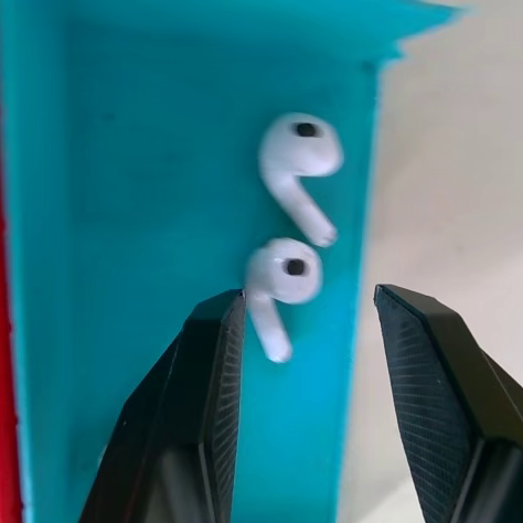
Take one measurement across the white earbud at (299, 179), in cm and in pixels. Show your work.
True size ~ 2.6 cm
Opposite edges: (296, 223), (304, 115)
Size in pixels = sqrt((304 - 296)**2 + (223 - 115)**2) = 108 px
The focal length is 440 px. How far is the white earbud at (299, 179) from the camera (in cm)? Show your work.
Distance from the camera = focal length * true size / size in pixels = 440 * 2.6 / 108 = 10.6 cm
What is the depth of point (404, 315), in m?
0.084
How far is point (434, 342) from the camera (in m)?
0.070
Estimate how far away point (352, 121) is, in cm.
11.6
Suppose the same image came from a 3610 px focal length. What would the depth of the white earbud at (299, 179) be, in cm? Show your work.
Distance from the camera = focal length * true size / size in pixels = 3610 * 2.6 / 108 = 86.9 cm
